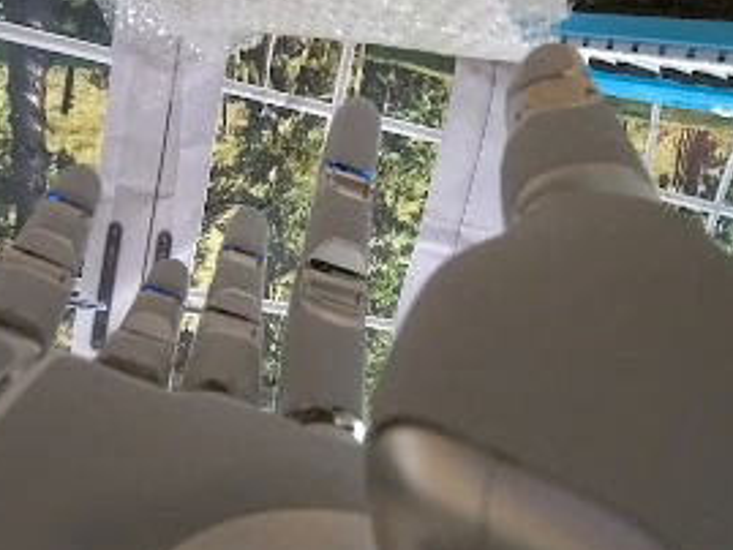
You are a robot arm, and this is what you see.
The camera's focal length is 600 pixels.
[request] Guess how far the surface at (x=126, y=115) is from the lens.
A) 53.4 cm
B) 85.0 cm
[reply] A
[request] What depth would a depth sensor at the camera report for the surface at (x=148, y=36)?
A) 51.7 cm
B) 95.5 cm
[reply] A
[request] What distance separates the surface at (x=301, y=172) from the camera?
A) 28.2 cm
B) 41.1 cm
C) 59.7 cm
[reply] C
